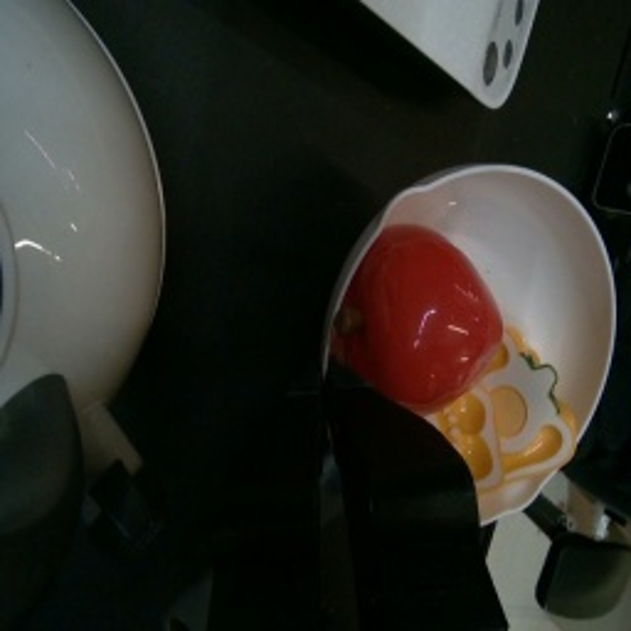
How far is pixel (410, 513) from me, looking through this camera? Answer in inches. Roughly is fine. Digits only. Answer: 3
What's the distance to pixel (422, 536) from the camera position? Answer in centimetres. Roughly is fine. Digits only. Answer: 7
